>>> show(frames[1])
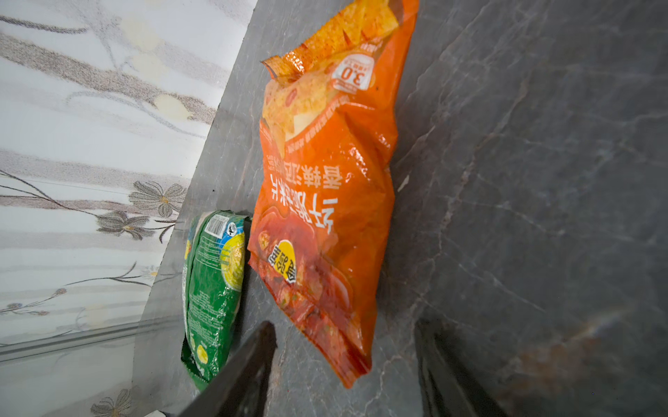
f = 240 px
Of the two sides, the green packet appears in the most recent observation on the left.
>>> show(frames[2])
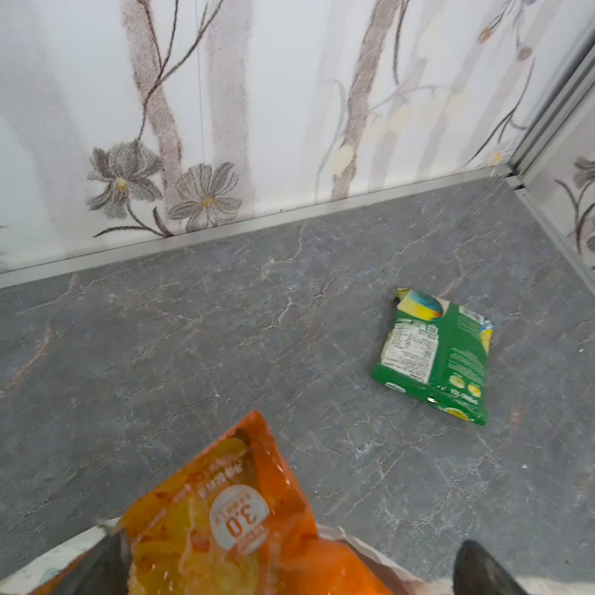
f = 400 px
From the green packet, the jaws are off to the left as seen in the photo.
